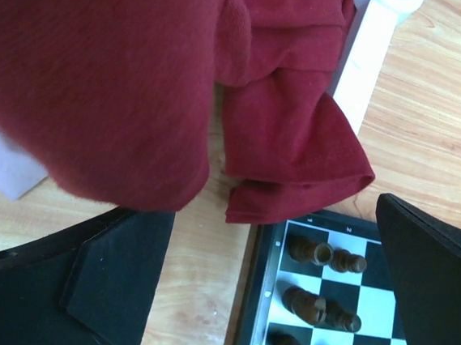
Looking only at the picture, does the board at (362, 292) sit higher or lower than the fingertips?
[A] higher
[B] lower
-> [B]
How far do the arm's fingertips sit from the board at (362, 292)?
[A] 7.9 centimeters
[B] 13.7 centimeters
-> [B]
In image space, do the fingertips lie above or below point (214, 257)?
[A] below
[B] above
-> [B]
